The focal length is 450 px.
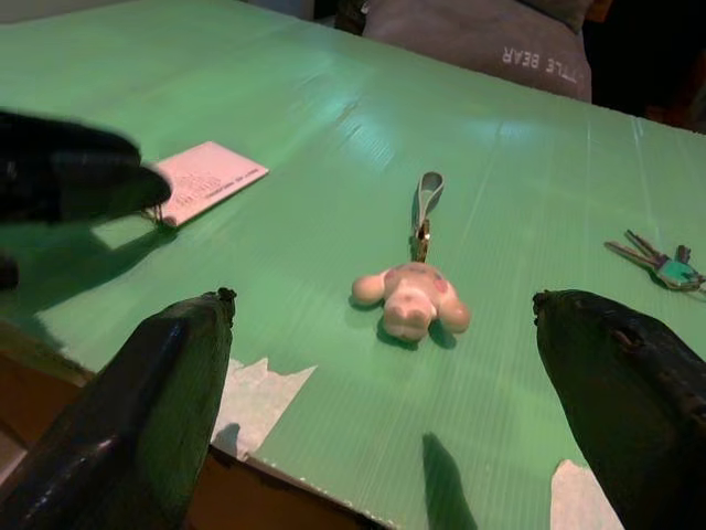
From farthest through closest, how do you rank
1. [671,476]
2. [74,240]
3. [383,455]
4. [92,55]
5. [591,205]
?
[92,55], [591,205], [74,240], [383,455], [671,476]

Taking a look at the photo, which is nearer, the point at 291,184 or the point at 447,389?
the point at 447,389

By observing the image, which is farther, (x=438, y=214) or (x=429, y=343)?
(x=438, y=214)

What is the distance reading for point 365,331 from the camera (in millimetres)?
207

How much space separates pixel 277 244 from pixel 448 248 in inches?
3.81

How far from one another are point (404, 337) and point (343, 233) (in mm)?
80

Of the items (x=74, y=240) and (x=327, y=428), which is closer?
(x=327, y=428)

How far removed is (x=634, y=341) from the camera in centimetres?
7.1

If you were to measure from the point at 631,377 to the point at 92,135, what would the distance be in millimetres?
199

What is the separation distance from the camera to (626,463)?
0.07 m

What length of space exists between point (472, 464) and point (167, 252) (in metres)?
0.17

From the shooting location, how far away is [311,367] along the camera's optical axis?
0.622 feet

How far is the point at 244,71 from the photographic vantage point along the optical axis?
1.318ft

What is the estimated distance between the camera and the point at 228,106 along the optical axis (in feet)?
1.14

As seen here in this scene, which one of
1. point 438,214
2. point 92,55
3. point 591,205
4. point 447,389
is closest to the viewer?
point 447,389

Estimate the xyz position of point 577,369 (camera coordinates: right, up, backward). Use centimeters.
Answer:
(4.3, -2.1, -8.6)

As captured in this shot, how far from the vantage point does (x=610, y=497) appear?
7.7cm

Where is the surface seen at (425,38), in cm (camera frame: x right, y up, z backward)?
(11.3, 34.5, -69.6)

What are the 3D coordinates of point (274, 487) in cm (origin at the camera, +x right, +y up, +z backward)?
(-2.9, -8.3, -16.5)

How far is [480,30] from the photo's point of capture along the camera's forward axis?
2.302 feet

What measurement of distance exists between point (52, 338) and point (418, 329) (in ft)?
0.50

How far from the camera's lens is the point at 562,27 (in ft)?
2.43

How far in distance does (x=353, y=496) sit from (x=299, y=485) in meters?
0.02
